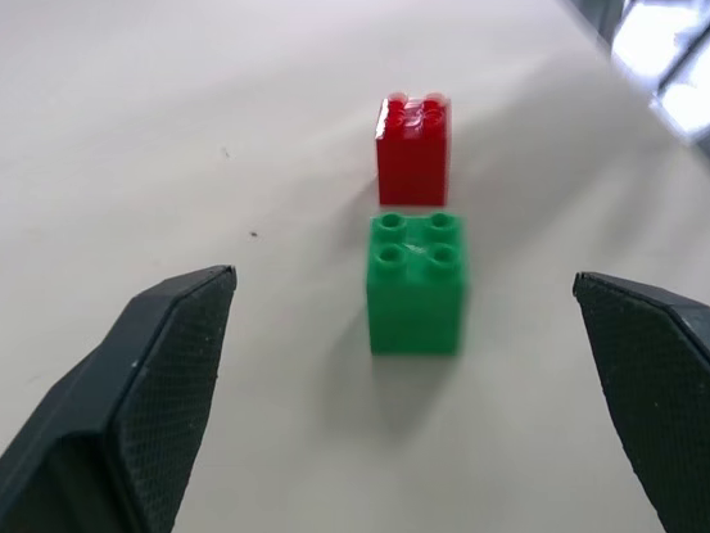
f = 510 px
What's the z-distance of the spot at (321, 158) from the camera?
The camera is separated from the spot at (321, 158) by 27.2 cm.
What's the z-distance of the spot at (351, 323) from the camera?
The camera is separated from the spot at (351, 323) by 19.0 cm.
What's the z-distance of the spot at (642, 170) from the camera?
The camera is separated from the spot at (642, 170) by 23.9 cm.
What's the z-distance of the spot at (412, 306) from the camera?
The camera is separated from the spot at (412, 306) by 16.2 cm.
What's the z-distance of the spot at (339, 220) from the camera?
The camera is separated from the spot at (339, 220) by 23.6 cm.
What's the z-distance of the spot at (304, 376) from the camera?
The camera is separated from the spot at (304, 376) by 17.4 cm.
